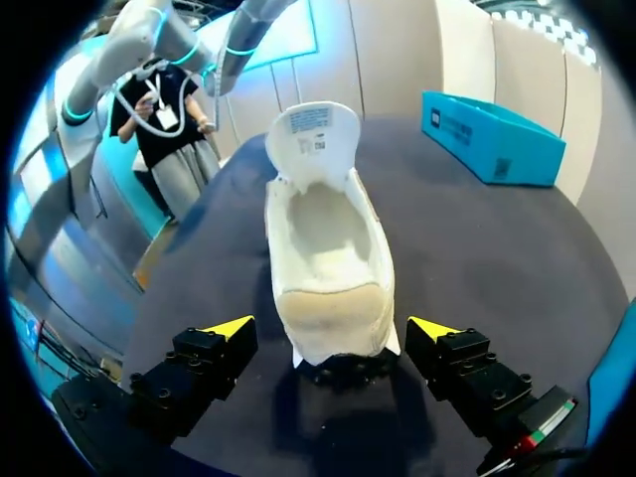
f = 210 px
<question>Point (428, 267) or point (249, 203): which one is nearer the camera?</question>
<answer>point (428, 267)</answer>
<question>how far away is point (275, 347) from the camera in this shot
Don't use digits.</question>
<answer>eighteen centimetres</answer>
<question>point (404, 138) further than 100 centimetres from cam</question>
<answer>nope</answer>
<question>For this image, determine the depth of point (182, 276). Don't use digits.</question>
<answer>twenty-six centimetres</answer>
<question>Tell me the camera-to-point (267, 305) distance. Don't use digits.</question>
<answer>twenty-two centimetres</answer>
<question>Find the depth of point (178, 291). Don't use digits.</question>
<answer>twenty-four centimetres</answer>
